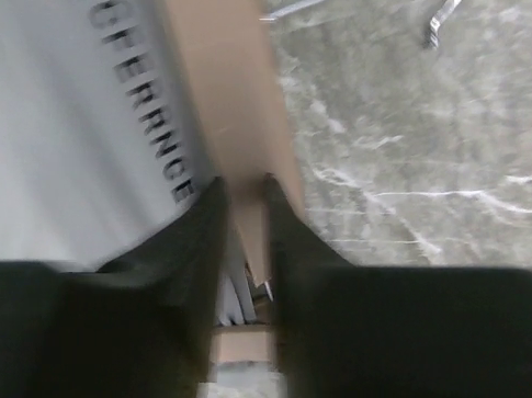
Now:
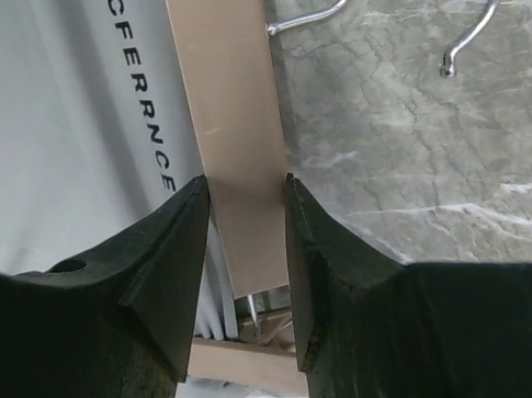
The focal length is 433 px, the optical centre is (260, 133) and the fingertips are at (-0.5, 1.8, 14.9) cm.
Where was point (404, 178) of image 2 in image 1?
[434, 163]
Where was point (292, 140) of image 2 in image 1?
[349, 119]
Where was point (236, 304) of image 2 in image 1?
[254, 290]
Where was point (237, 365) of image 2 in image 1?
[257, 346]
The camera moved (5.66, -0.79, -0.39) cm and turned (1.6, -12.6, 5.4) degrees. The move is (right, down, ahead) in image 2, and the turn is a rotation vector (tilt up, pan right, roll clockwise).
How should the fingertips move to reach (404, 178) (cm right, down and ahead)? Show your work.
In image 1: (434, 163)
Lens distortion: small
Corrected for the turn = (434, 163) rotated by (-1.6, 12.6, -5.4) degrees = (561, 156)
Parallax in x = 561 - 404 = 157 px
Pixels from centre = 561 - 260 = 301 px
Depth = (focal length × move right - pixels from centre × move ahead) / parallax = (433 × 5.66 - 301 × (-0.39)) / 157 = (2450.78 - (-117.39)) / 157 = 2568.17 / 157 = 16.4 cm
Right of the camera = (x - centre x) × depth / focal length = (404 - 260) × 16.4 / 433 = 5.5 cm
Down from the camera = (y - centre y) × depth / focal length = (178 - 133) × 16.4 / 433 = 1.7 cm
From the fingertips = (right, down, depth) - fingertips = (5.5, 1.7, 16.4) - (-0.5, 1.8, 14.9) = (6.0, -0.1, 1.5) cm
Would closing now pinch that exact spot? no
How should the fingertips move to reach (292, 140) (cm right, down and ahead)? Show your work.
In image 1: (349, 119)
Lens distortion: small
Corrected for the turn = (349, 119) rotated by (-1.6, 12.6, -5.4) degrees = (453, 117)
Parallax in x = 453 - 292 = 161 px
Pixels from centre = 453 - 260 = 193 px
Depth = (focal length × move right - pixels from centre × move ahead) / parallax = (433 × 5.66 - 193 × (-0.39)) / 161 = (2450.78 - (-75.27)) / 161 = 2526.05 / 161 = 15.7 cm
Right of the camera = (x - centre x) × depth / focal length = (292 - 260) × 15.7 / 433 = 1.2 cm
Down from the camera = (y - centre y) × depth / focal length = (140 - 133) × 15.7 / 433 = 0.3 cm
From the fingertips = (right, down, depth) - fingertips = (1.2, 0.3, 15.7) - (-0.5, 1.8, 14.9) = (1.7, -1.5, 0.8) cm
Would closing now pinch that exact spot? no
